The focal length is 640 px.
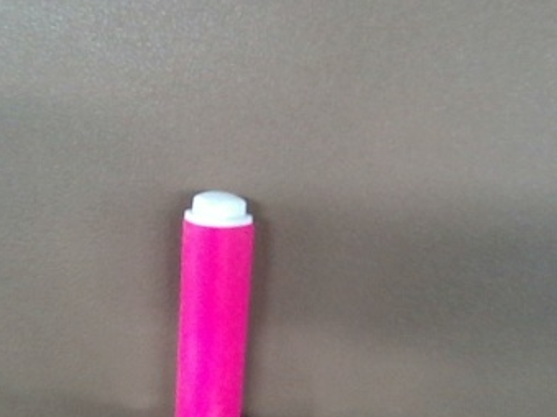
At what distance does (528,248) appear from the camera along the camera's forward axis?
5.86 inches

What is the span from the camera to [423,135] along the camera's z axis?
14.5 centimetres

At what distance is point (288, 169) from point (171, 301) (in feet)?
0.138

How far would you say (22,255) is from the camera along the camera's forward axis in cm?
15.0

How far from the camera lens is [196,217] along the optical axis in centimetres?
13.5

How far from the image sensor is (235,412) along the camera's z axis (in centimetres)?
14.3

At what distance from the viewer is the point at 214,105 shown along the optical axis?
5.70 inches

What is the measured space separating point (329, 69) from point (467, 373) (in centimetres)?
7.9

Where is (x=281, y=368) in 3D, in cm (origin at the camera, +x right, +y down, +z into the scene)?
(0.1, 3.9, 15.3)

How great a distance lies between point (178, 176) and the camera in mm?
147

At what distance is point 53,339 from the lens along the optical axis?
0.502 feet

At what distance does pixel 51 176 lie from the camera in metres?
0.148

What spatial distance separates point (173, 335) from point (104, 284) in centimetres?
2.1

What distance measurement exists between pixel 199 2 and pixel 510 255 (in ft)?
0.299

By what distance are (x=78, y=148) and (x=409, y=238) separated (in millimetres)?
80

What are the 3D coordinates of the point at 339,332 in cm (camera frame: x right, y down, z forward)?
(1.5, 3.0, 15.2)

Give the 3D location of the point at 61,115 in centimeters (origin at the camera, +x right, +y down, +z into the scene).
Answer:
(-5.0, -2.1, 14.6)

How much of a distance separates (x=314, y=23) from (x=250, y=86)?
0.064 feet
